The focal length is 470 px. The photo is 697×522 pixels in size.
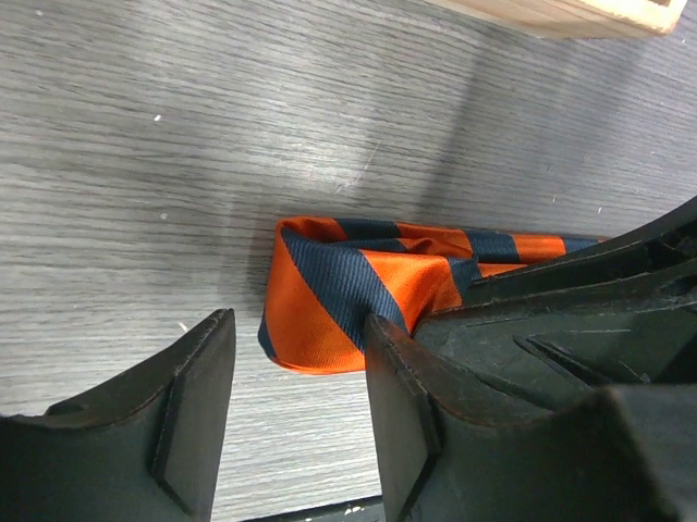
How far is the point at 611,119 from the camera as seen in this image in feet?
0.715

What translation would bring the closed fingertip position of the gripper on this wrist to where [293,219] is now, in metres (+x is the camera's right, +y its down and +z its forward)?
(-0.003, -0.033, 0.015)

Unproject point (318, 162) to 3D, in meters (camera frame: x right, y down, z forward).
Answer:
(-0.011, -0.034, 0.161)

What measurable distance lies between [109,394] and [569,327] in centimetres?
12.5

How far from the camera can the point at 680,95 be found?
23.2 centimetres

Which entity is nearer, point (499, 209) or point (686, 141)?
point (499, 209)

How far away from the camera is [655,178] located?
250 mm

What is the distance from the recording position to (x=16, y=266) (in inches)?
5.11

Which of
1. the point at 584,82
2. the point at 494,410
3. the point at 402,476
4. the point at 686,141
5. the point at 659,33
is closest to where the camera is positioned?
the point at 494,410

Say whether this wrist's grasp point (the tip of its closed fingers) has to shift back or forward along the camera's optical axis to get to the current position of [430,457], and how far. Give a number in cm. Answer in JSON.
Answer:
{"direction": "back", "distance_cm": 7.6}

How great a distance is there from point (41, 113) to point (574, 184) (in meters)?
0.213

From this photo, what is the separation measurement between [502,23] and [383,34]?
0.140 feet

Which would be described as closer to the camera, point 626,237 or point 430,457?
point 430,457

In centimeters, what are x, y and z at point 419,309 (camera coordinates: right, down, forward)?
(2.4, 1.6, 16.3)

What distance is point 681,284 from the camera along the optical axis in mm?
125

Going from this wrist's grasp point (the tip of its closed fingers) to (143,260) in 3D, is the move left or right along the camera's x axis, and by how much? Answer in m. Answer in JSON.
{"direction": "left", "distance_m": 0.050}

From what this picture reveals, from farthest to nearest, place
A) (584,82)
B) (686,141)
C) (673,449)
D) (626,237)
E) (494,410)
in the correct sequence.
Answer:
(686,141) → (584,82) → (626,237) → (494,410) → (673,449)

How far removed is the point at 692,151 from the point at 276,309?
9.23 inches

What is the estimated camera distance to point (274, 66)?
5.59 inches

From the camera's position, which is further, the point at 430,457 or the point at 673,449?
the point at 430,457

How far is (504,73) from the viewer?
0.597 feet

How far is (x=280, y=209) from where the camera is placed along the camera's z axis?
16.2 centimetres

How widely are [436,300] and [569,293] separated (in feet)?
0.135

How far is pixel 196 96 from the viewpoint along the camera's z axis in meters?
0.135

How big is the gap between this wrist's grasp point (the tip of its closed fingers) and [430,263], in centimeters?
4.7

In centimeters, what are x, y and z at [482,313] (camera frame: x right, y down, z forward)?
(4.3, 1.7, 15.7)

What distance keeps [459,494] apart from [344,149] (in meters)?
0.124
